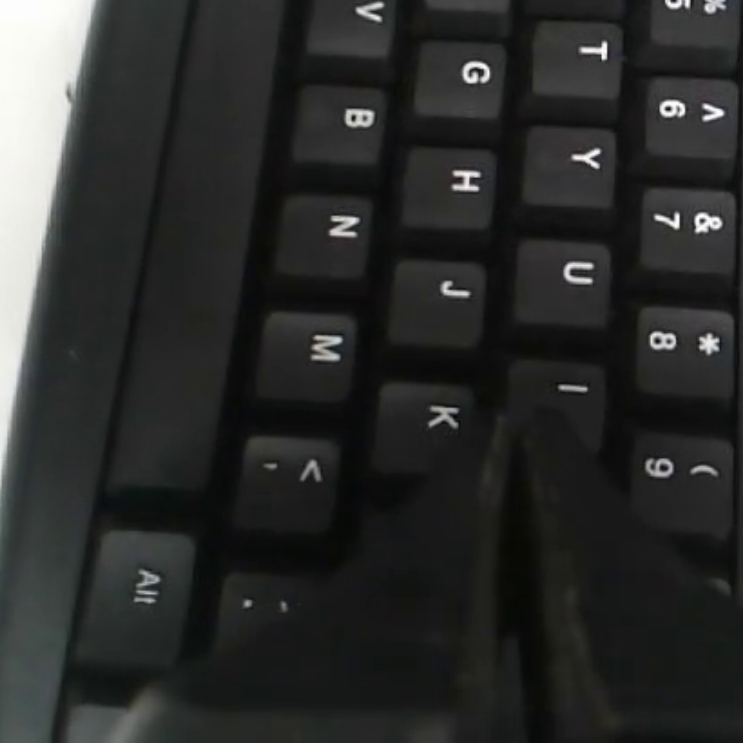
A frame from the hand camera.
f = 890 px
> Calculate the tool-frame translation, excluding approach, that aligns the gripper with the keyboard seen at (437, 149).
12 mm left, then 41 mm up
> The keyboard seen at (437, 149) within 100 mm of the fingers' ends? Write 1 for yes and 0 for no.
1
